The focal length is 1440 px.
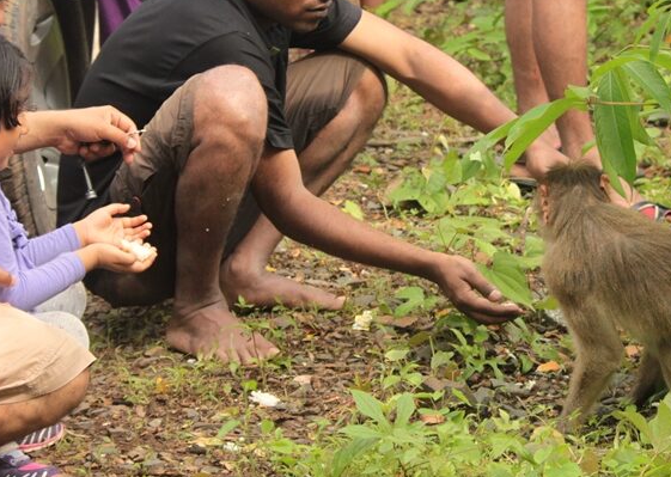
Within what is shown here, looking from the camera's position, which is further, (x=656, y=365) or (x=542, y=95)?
(x=542, y=95)

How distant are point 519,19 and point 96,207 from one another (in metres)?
2.22

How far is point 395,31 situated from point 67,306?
5.09 ft

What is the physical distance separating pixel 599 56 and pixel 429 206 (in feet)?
6.84

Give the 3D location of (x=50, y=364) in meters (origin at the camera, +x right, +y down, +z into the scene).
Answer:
(-0.73, 0.32, 3.74)

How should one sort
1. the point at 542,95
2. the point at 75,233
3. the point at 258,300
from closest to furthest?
the point at 75,233 → the point at 258,300 → the point at 542,95

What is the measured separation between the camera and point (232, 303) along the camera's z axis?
16.8 feet

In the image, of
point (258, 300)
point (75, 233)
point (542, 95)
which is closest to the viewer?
point (75, 233)

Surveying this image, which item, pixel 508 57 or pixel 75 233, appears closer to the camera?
pixel 75 233

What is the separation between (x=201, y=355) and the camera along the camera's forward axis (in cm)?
470

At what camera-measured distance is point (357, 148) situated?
17.7ft

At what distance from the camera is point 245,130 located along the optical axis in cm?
448

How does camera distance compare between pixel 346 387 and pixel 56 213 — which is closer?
pixel 346 387

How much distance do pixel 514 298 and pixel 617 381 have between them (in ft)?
1.49

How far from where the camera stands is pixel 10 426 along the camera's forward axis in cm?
372

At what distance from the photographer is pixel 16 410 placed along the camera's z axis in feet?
12.2

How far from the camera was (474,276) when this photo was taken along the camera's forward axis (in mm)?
4562

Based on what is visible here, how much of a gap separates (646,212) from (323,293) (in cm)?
123

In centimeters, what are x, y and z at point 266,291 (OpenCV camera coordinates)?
(-24, 18, 509)

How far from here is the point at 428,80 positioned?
511 cm

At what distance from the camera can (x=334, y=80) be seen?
5.26 m

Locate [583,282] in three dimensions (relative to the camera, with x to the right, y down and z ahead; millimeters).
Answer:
(714, 128, 4137)

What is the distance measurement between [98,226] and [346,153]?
143 centimetres
